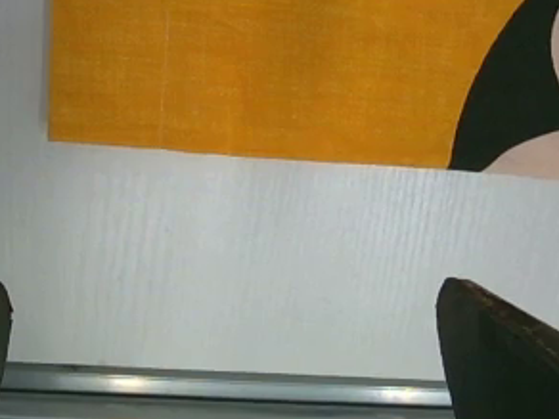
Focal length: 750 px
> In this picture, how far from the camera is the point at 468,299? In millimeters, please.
136 mm.
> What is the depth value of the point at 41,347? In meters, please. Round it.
Around 0.33 m.
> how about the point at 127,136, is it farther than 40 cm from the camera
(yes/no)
no
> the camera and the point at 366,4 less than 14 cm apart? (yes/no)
no
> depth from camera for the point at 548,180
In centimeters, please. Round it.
34 cm or so.
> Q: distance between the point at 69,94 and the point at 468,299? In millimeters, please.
About 204 mm.
